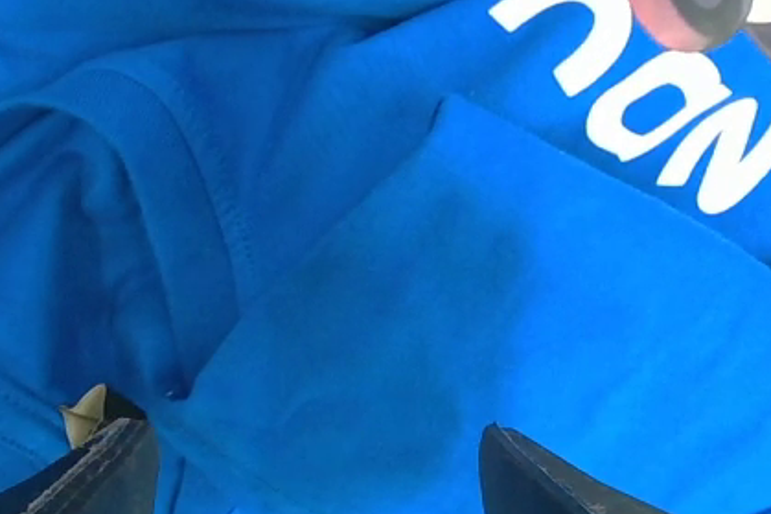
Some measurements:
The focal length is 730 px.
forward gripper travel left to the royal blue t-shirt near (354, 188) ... 42 millimetres
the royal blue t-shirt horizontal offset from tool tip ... Right by 8 millimetres
